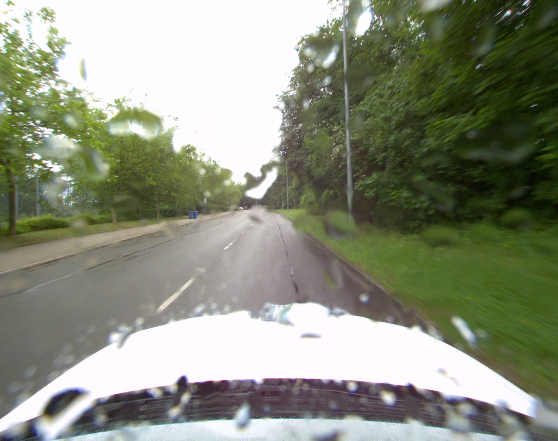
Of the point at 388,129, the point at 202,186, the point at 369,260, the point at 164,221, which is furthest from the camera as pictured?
the point at 202,186

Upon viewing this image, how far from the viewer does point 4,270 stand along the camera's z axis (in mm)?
7412

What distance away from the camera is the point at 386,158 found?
31.4ft

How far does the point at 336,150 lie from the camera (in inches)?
445

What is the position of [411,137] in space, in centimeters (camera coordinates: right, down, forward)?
(397, -248, 860)

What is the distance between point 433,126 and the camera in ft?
22.8

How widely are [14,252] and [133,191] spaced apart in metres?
21.6

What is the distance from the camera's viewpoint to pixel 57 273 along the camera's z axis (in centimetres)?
718

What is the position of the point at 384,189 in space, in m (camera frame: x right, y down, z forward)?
(3.55, -1.06, 9.75)

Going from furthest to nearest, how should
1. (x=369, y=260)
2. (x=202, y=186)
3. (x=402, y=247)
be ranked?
(x=202, y=186) → (x=402, y=247) → (x=369, y=260)

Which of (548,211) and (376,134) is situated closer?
(548,211)

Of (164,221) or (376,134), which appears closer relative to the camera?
(376,134)

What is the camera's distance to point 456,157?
23.2 ft

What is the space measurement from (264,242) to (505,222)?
7740 mm

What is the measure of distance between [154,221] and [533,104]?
98.0ft

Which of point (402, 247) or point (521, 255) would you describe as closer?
point (521, 255)

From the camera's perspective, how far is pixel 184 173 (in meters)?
34.7

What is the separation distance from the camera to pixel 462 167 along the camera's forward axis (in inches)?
327

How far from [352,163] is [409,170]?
89.2 inches

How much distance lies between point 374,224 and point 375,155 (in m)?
3.91

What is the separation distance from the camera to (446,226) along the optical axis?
8.34 metres

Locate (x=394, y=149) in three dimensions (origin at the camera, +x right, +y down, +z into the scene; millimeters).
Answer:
(3917, -2383, 9720)

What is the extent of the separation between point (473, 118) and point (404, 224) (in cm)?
518
